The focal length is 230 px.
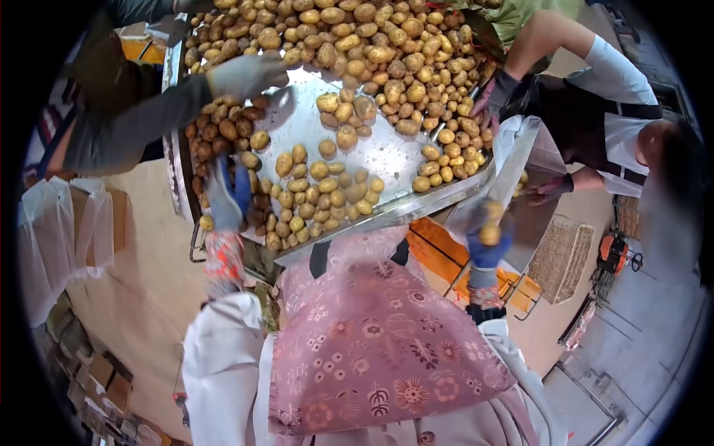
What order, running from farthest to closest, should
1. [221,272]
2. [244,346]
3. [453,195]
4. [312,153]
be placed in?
[453,195] > [312,153] > [221,272] > [244,346]

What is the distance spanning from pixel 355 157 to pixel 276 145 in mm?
190

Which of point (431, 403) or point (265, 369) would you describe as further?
point (265, 369)

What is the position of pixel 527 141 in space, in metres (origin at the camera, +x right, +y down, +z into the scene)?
(0.449, -0.264, 0.481)

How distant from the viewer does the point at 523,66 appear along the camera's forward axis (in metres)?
0.309

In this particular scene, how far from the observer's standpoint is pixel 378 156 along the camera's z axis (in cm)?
53.2

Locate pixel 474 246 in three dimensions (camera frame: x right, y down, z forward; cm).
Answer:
(21.7, 2.0, 42.6)

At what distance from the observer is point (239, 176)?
1.196 ft

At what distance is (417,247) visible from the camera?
4.362ft

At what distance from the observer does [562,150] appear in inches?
19.28

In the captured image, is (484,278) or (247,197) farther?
(484,278)

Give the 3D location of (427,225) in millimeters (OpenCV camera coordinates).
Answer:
(375, -67, 1392)

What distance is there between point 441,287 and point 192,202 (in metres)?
1.134

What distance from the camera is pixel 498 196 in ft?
1.704

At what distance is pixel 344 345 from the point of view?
7.49 inches

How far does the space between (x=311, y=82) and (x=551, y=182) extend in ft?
2.535

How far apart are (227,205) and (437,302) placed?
362 mm

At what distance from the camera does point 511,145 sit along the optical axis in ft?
1.683

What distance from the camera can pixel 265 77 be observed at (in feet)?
0.968

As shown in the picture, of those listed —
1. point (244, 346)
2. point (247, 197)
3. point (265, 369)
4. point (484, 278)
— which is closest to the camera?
point (265, 369)

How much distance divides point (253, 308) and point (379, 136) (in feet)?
1.493

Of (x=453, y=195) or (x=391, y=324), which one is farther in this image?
(x=453, y=195)

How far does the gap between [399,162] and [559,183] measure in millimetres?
535
